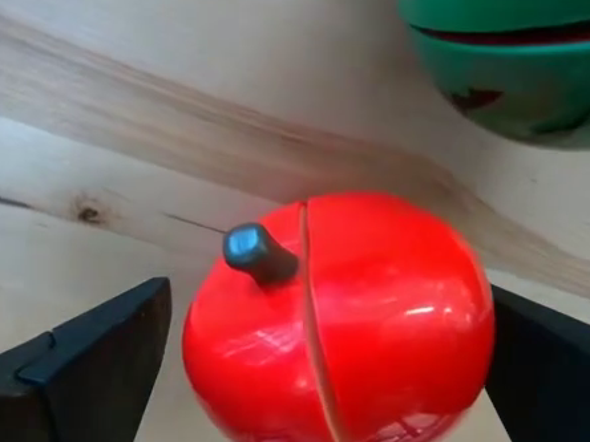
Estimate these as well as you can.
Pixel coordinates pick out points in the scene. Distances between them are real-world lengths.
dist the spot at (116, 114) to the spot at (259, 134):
0.034 metres.
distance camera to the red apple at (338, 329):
0.071 metres.
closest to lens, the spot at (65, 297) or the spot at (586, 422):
The spot at (586, 422).
